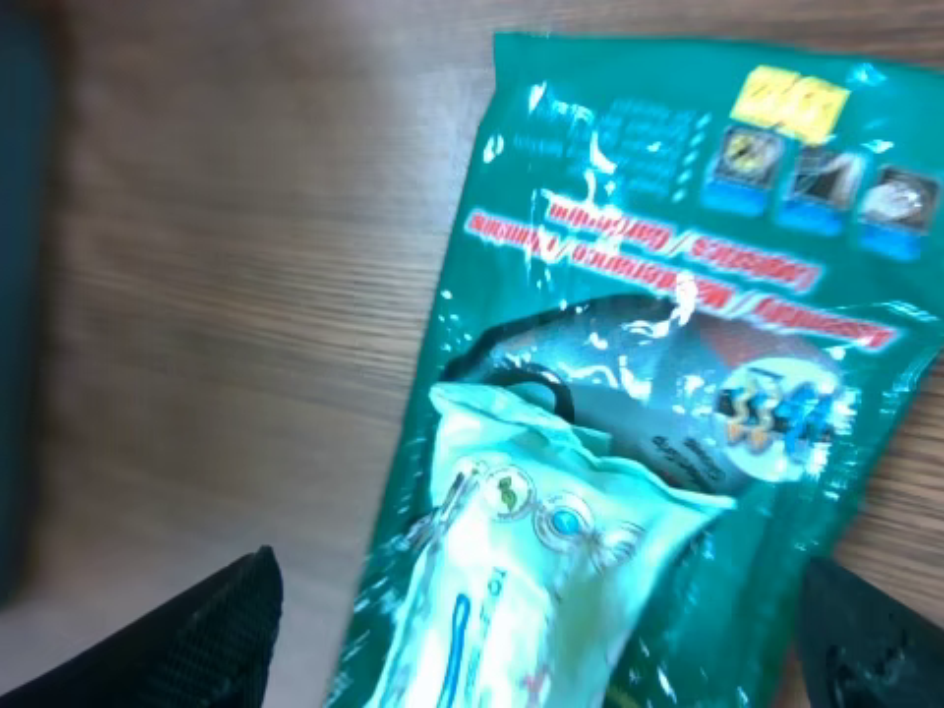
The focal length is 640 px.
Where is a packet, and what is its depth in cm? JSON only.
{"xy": [736, 199], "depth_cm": 15.4}
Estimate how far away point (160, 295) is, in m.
0.28
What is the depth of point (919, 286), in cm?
14.3
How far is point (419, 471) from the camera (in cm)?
20.6
